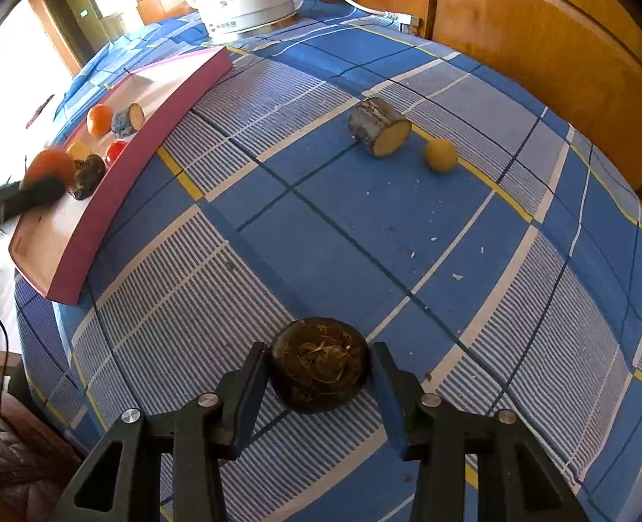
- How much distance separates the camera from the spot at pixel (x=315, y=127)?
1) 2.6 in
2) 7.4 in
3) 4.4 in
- 2) 7.4 in
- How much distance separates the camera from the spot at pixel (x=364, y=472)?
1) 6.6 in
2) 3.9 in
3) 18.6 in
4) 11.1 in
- 2) 3.9 in
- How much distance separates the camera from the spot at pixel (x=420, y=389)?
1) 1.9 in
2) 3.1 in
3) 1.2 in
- 2) 3.1 in
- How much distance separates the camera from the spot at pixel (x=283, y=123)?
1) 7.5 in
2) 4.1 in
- 1) 7.5 in
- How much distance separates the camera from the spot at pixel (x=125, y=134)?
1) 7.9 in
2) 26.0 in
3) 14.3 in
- 1) 7.9 in
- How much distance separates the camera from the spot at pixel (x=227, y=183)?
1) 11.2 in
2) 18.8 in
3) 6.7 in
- 3) 6.7 in
